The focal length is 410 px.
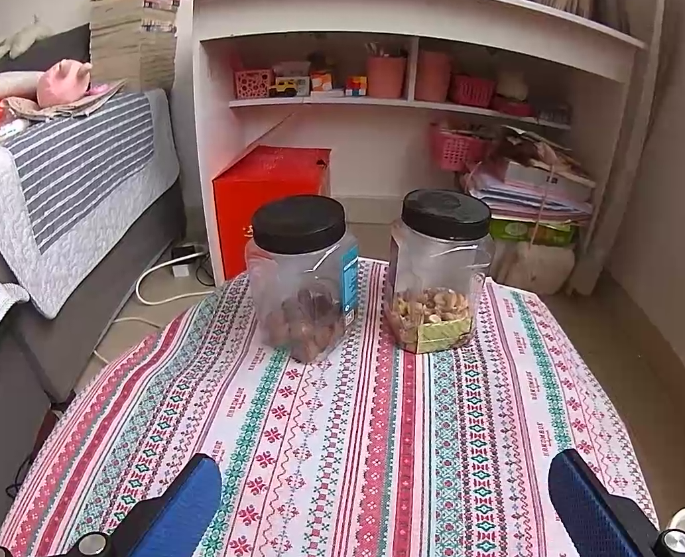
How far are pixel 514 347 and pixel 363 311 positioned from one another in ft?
0.65

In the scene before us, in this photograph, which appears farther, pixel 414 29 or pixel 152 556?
pixel 414 29

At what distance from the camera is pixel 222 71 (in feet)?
3.03

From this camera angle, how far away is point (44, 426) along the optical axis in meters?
0.61

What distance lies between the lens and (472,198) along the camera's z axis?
0.43m

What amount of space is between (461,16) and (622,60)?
0.40 metres

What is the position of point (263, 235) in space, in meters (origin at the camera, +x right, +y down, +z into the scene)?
(-0.075, -0.042, 0.385)

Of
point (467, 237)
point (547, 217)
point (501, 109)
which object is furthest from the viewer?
point (501, 109)

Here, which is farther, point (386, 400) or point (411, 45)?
point (411, 45)

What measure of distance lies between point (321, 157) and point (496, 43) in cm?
57.1

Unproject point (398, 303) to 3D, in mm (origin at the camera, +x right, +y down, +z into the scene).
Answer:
(63, 28, 457)

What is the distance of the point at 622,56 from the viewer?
27.00 inches

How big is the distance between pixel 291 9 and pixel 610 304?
1086 millimetres

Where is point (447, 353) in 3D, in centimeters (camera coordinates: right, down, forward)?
(12.1, 8.5, 45.7)

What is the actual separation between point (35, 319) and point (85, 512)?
469mm

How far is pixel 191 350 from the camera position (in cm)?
48.7

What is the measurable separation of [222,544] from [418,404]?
23.4 cm

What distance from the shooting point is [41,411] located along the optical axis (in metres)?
0.60

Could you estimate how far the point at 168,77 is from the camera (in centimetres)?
104.0

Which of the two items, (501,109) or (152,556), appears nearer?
(152,556)

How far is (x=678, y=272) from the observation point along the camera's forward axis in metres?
0.72

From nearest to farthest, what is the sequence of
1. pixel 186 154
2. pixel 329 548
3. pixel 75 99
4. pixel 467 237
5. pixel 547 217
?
pixel 329 548, pixel 467 237, pixel 75 99, pixel 547 217, pixel 186 154

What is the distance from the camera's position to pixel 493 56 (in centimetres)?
104.5
